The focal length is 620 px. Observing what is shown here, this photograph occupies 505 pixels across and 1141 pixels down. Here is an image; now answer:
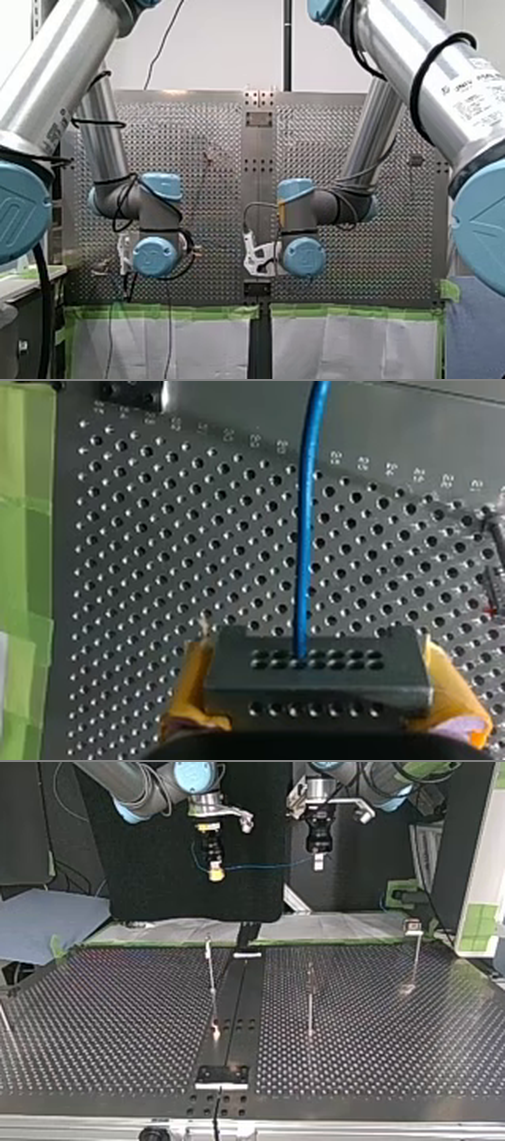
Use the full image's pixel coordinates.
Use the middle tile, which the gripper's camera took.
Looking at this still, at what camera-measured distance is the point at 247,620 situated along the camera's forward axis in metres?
0.500

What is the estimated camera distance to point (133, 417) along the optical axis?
469 mm

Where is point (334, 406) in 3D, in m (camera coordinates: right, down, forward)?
(0.056, -0.113, 0.428)

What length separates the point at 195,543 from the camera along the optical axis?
49.0 centimetres

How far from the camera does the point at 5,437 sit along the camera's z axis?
0.502 meters

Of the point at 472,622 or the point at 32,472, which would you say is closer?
the point at 472,622

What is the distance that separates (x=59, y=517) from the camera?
51.4cm

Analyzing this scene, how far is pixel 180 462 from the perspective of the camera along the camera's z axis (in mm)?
471

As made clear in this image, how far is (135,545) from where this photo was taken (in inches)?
19.87

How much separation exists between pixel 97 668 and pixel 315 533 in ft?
0.758

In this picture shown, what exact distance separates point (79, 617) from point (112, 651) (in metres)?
0.039

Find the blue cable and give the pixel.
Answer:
(305, 497)

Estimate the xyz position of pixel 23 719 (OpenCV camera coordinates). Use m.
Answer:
(-0.209, 0.137, 0.596)

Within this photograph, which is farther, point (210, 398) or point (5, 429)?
point (5, 429)

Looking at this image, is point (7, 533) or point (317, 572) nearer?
point (317, 572)

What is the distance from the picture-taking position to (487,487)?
1.370 feet

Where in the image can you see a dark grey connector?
(317, 675)

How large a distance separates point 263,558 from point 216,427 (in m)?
0.103

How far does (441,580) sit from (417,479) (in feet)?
0.254
